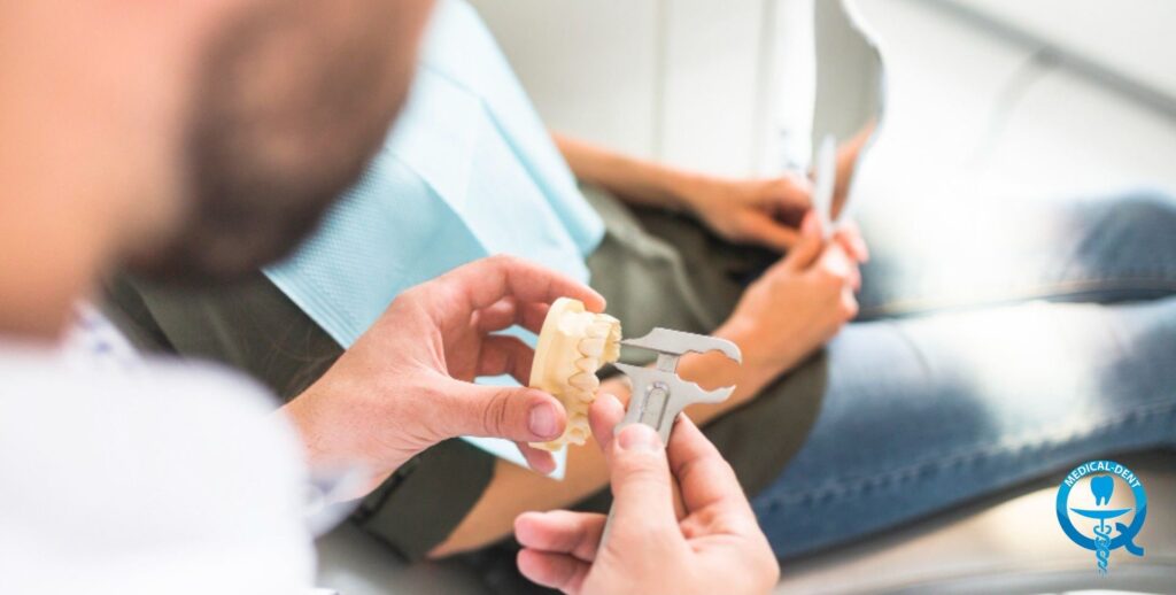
Compute the depth of the metal caliper at column 666, row 383 in camera coordinates.
A) 11.5 in
B) 22.0 in
B) 22.0 in
How far away does the dental jaw model at column 573, row 362 sit from the point where this was shot?
A) 10.3 in
B) 21.6 in
C) 4.9 in
D) 2.4 in
B) 21.6 in
What depth does the camera see the surface at column 776, row 233 at?
A) 20.4 in
B) 13.8 in
C) 44.4 in
D) 30.1 in
D) 30.1 in
The metal caliper at column 666, row 383 and the dental jaw model at column 573, row 362: distance?
A) 1.1 in
B) 1.6 in
B) 1.6 in
please estimate depth for the surface at column 152, row 13
A) 35.4 in
B) 18.0 in
B) 18.0 in
